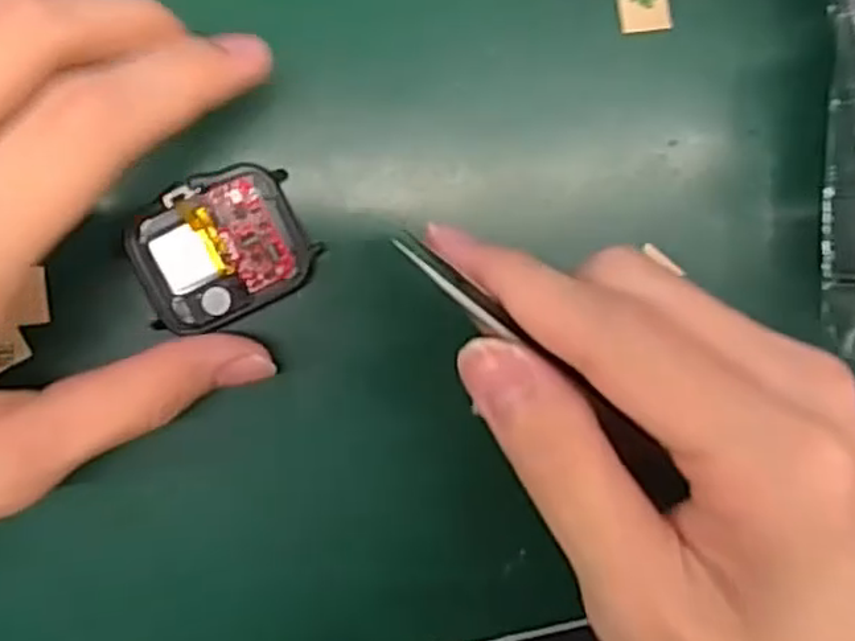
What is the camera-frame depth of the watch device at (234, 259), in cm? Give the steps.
Edges: (153, 325), (320, 245)
True span across the view ≈ 5.1 cm
Apparent span = sqrt((320 - 153)^2 + (325 - 245)^2) = 185 px
Focal length ≈ 850 px
Depth = focal length * true span / apparent span = 850 * 5.1 / 185 = 23.4 cm
